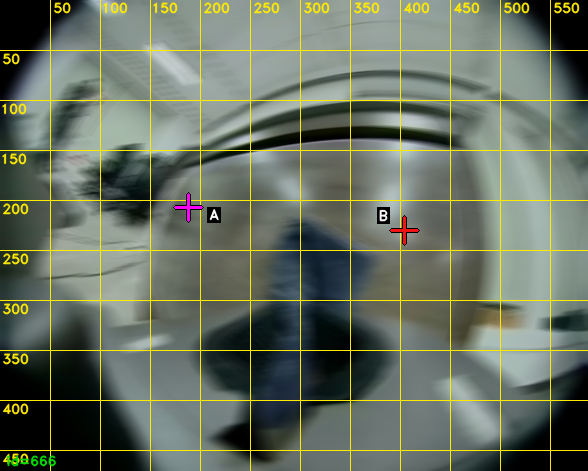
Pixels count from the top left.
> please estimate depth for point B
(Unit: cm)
approx. 9.5 centimetres
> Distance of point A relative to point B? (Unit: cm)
approx. 41.9 centimetres
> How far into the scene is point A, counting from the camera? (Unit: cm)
approx. 29.3 centimetres
